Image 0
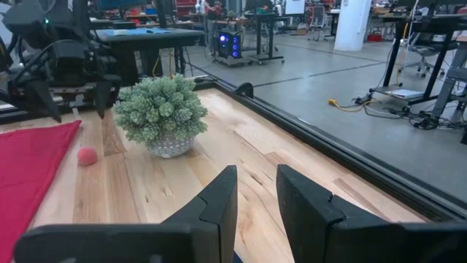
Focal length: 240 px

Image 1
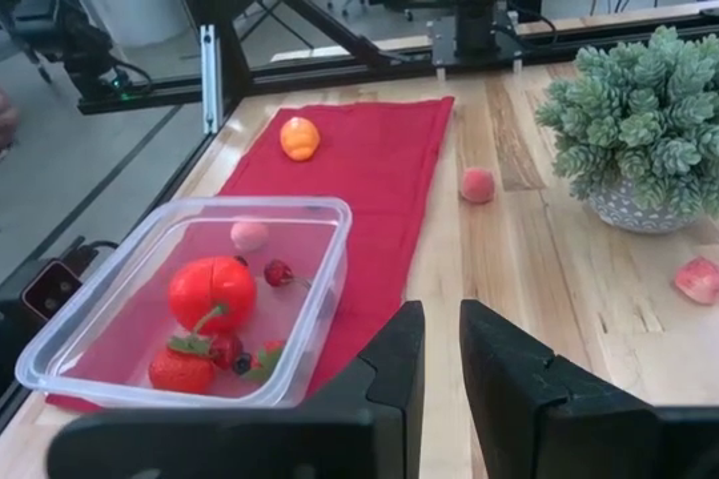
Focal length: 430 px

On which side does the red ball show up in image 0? left
